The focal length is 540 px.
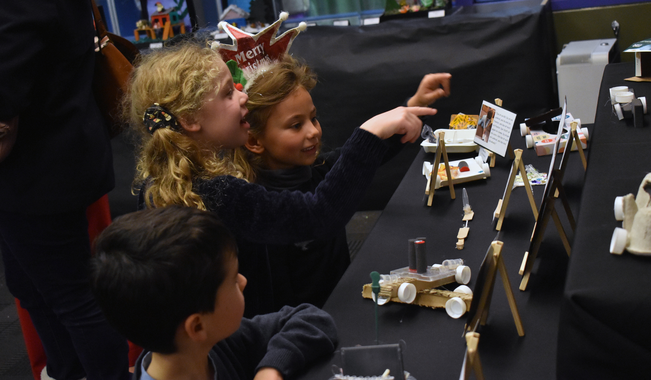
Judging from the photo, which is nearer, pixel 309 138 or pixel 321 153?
pixel 309 138

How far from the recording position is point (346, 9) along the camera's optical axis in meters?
4.04

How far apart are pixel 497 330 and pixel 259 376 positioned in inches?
18.2

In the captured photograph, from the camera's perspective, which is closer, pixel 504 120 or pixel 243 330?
pixel 243 330

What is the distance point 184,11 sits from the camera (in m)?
4.21

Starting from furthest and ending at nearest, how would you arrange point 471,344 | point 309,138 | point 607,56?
point 607,56 > point 309,138 > point 471,344

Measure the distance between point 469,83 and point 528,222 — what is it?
1.96 m

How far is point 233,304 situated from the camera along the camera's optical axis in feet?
2.91

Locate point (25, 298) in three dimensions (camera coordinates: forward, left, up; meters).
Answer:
(1.86, 1.04, -0.37)

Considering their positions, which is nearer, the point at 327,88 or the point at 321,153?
the point at 321,153

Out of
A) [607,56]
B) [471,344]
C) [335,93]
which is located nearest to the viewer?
[471,344]

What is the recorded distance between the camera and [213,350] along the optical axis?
39.6 inches

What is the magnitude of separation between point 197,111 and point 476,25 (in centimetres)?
243

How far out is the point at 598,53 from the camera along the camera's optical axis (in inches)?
115

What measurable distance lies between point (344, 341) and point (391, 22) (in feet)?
9.00

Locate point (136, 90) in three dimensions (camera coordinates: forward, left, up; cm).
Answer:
(134, 47, 25)

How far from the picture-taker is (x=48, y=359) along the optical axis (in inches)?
80.2

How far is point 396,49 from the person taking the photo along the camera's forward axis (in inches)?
132

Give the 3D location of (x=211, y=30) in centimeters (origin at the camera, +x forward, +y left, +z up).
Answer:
(404, 86, 120)

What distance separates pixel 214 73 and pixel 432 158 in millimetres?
1088

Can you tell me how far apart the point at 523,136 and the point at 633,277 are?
1481 mm

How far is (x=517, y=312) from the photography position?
3.33 feet

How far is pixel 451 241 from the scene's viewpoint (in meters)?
1.43
